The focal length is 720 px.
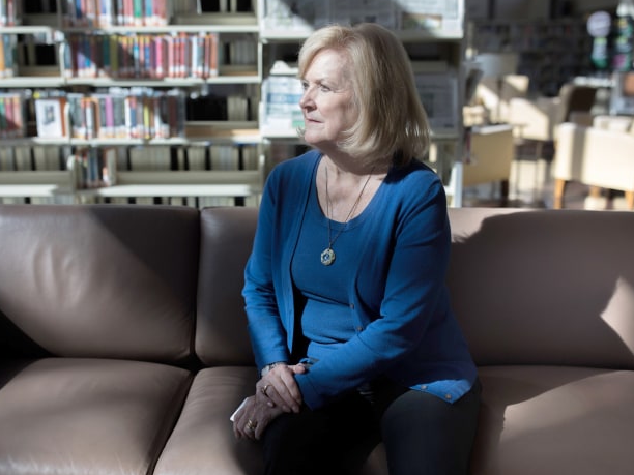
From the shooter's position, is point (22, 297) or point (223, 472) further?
point (22, 297)

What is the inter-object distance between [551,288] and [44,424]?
1.36 m

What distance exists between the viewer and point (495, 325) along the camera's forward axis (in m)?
2.00

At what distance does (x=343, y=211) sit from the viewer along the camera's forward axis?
1.67 m

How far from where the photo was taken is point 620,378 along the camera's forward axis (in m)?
1.91

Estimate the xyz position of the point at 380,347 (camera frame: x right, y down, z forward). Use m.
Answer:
(0.14, 0.23, 1.54)

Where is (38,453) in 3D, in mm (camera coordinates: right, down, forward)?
(-609, 474, 1564)

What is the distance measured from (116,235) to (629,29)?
431 inches

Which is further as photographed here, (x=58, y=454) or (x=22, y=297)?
(x=22, y=297)

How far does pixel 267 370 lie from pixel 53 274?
2.56ft

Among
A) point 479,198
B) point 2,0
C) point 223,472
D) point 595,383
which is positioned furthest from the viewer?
point 479,198

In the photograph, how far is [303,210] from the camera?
1702 mm

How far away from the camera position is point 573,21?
44.2 feet

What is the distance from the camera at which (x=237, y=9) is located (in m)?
4.16

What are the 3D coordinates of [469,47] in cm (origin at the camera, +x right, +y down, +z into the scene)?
(287, -358, 1356)

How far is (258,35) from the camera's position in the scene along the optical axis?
4093 millimetres

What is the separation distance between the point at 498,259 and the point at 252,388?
77 cm

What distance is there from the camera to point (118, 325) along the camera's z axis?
2045 millimetres

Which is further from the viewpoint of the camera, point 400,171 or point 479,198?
point 479,198

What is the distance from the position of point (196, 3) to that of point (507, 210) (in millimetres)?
2738

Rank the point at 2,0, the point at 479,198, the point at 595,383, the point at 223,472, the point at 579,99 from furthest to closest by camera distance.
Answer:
the point at 579,99
the point at 479,198
the point at 2,0
the point at 595,383
the point at 223,472

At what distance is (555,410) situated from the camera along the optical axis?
1712 millimetres

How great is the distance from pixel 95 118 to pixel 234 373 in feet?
8.27
